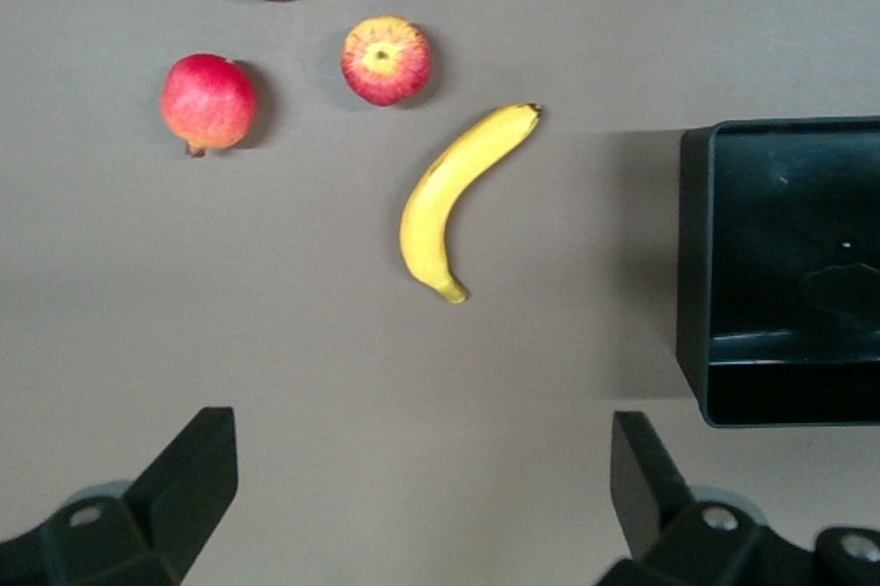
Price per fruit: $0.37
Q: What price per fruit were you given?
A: $0.37 per fruit.
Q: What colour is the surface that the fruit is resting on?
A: Grey.
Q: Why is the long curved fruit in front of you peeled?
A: It isn't peeled; its skin is still on.
Q: What's the end-effector-frame vertical offset between the gripper's line and the banana at (435, 193) (mm)?
A: up by 37 mm
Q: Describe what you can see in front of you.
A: I see a banana, a pomegranate and an apple lying on a plain flat surface, with a dark open container at the right edge. The two dark fingers of my gripper show at the bottom corners, and a sliver of something else is just visible at the top edge.
Q: Quick one: is the apple at (386, 61) leftward of the tool tip? Reply YES or NO.
A: YES
Q: what sideways move puts the gripper in line with the box at (692, 279) (mm)?
A: right by 199 mm
